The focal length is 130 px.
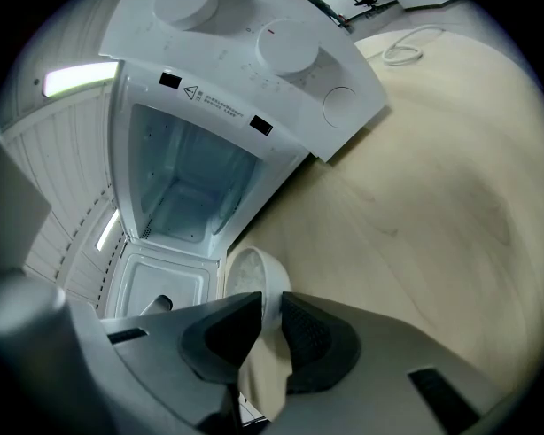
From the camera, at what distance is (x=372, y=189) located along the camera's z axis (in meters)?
0.10

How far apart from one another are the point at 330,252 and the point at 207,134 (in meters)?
0.41

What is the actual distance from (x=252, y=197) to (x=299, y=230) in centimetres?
8.8

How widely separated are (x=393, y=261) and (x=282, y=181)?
157 mm

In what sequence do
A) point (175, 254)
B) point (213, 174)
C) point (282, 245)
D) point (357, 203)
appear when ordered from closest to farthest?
point (357, 203) < point (282, 245) < point (175, 254) < point (213, 174)

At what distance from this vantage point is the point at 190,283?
10.79 inches

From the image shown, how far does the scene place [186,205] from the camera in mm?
392

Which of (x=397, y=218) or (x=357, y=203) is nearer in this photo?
(x=397, y=218)

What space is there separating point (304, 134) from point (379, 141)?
0.08 meters

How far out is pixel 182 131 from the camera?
0.30 metres

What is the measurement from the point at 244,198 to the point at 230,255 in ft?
0.59

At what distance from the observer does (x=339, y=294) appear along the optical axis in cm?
9.5

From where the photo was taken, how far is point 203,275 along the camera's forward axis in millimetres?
296

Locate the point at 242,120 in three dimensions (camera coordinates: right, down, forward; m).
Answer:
(-0.030, -0.101, 0.122)

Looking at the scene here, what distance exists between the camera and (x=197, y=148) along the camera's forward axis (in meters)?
0.35

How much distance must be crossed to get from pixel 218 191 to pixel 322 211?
41.9 cm

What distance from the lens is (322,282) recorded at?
0.11m

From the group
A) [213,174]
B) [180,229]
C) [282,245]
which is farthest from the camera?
[213,174]

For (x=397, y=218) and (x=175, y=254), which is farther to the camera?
(x=175, y=254)

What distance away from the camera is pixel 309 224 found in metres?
0.15

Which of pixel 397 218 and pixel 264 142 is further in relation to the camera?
pixel 264 142

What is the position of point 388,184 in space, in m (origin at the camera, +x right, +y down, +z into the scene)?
(0.096, -0.029, 0.090)

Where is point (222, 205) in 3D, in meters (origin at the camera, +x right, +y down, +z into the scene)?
(-0.134, -0.032, 0.355)
